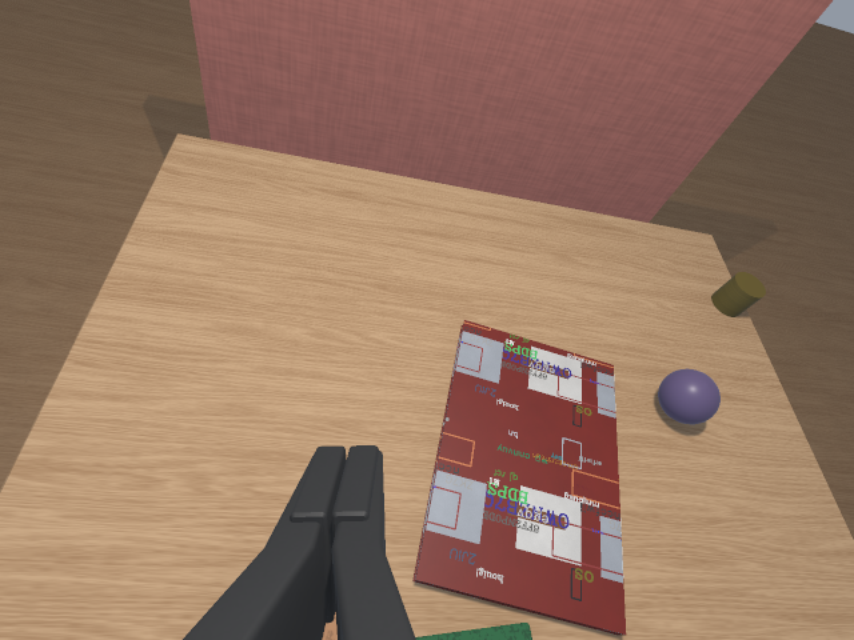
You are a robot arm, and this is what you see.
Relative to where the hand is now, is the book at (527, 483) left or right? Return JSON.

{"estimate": "right"}

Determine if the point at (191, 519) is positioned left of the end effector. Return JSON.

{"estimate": true}

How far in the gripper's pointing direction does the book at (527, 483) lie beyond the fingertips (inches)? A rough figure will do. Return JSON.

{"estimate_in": 11}

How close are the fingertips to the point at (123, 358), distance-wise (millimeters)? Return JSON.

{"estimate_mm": 395}

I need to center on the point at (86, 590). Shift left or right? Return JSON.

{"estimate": "left"}

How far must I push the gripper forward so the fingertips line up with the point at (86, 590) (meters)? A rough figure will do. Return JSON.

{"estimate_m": 0.18}

